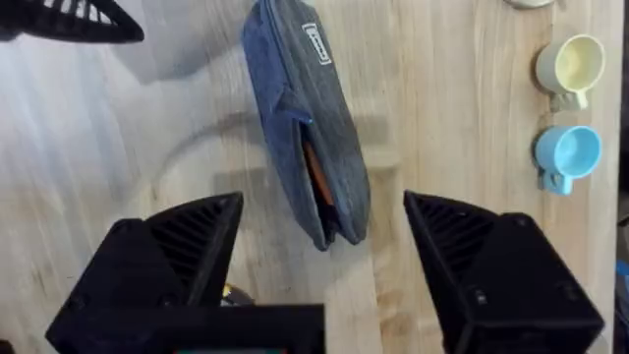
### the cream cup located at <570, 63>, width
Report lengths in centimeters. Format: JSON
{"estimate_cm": 6.3}

